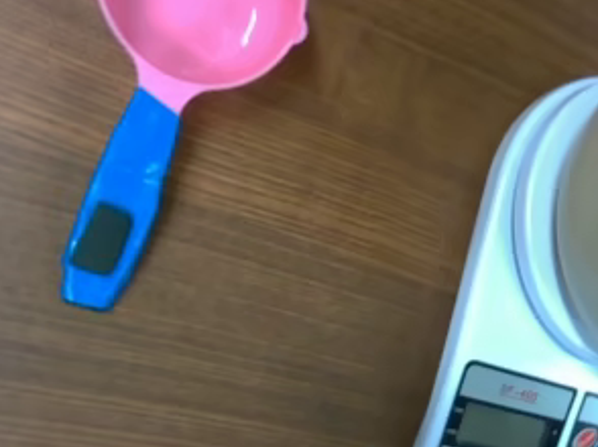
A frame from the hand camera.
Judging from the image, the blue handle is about 80 millimeters long.
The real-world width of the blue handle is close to 25 millimeters.
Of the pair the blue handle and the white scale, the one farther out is the white scale.
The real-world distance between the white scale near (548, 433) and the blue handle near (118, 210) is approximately 221 millimeters.
